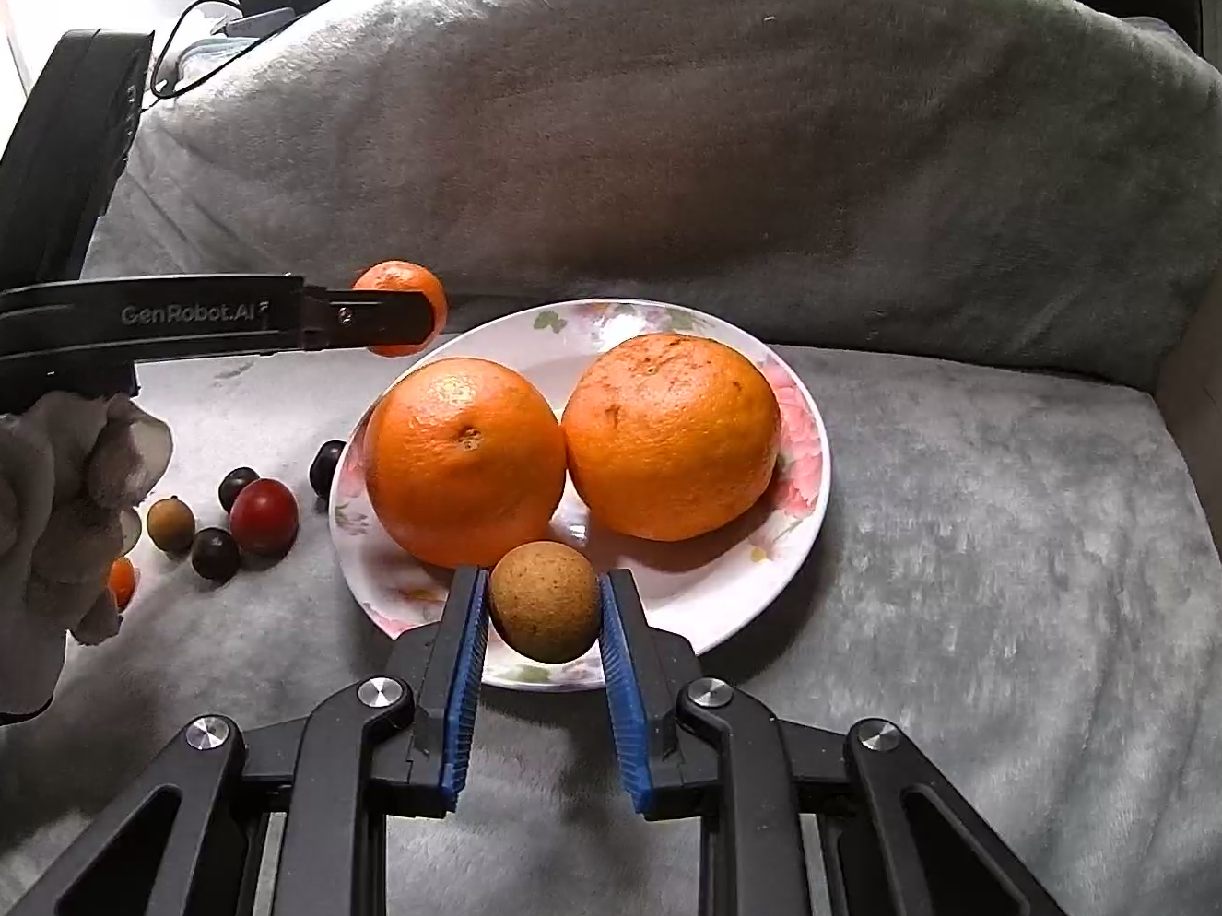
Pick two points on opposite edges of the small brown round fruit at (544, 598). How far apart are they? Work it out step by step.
Real size ≈ 2.6 cm
Opposite edges: (544, 540), (544, 663)
Size in the image = 663 - 540 = 123 px
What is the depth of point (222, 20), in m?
0.31
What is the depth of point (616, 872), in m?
0.12
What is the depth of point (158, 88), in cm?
28.3
